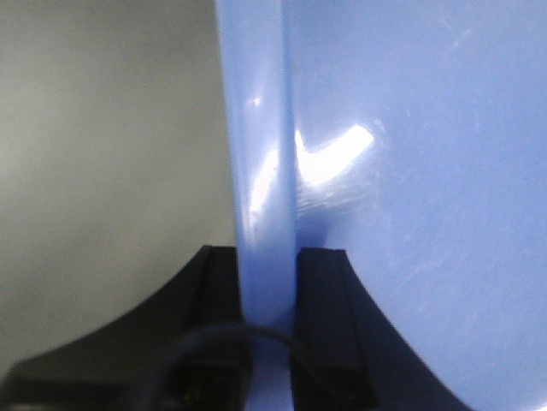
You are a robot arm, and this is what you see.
Prompt: the spot at (266, 227) vs the light-blue tray at (410, 171), which is further away
Format: JSON
Response: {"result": "light-blue tray at (410, 171)"}

Prompt: Compute the norm of the vector from the light-blue tray at (410, 171) to the spot at (362, 331). (in millimetres) No need to be exact. Format: JSON
Response: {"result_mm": 81}

Prompt: Give me the range from the camera to the spot at (508, 294). (in millimetres) No need to be exact. Format: JSON
Response: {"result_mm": 158}

Prompt: From this vantage point, how far off is the spot at (318, 143) (millimetres)? No need to be exact. Format: JSON
Response: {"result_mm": 139}

